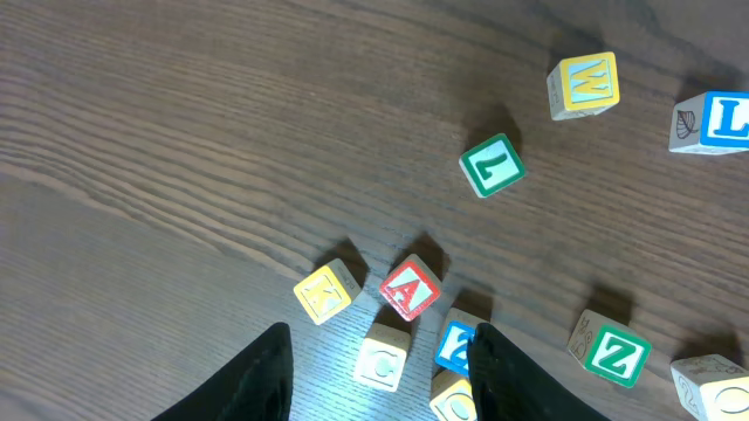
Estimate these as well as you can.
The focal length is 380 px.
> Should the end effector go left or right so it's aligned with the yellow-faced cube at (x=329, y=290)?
left
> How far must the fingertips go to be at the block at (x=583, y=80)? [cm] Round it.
about 20 centimetres
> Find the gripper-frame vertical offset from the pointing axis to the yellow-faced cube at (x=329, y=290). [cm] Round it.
down by 8 centimetres
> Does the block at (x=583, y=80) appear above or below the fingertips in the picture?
above
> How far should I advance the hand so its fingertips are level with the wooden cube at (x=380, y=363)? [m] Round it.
about 0.11 metres
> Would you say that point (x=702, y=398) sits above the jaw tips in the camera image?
no
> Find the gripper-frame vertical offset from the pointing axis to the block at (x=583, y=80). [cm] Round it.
up by 4 centimetres
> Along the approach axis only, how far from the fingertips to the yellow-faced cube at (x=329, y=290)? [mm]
about 130 millimetres
